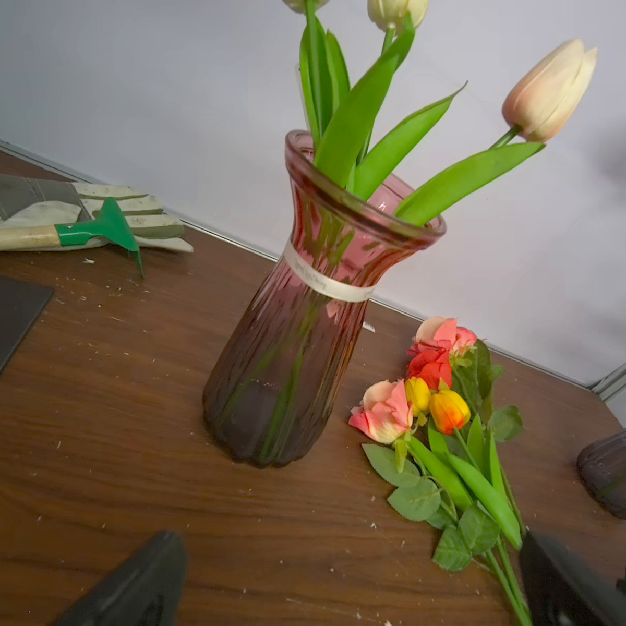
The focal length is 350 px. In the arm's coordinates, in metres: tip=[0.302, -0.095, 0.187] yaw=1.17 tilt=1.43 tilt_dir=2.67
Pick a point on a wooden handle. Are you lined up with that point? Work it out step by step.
Wooden handle: at (10, 238)
Spot straight below the gripper: below the image
Error right in the image ≈ -0.255 m
Error up in the image ≈ 0.248 m
Image right, in the arm's axes = (cos(yaw), sin(yaw)) = (cos(1.17), sin(1.17)) = (0.390, 0.921)
Image up, in the arm's axes = (-sin(yaw), cos(yaw)) = (-0.921, 0.390)
Move = error right × image right + error up × image up = -0.255 × (0.390, 0.921) + 0.248 × (-0.921, 0.390) = (-0.328, -0.138) m
New position = tip + move = (0.302, -0.095) + (-0.328, -0.138) = (-0.026, -0.233) m
Distance to move = √((-0.328)² + (-0.138)²) = 0.356 m
Lined up (within 0.02 m)? 0.356 ≥ 0.02, so no
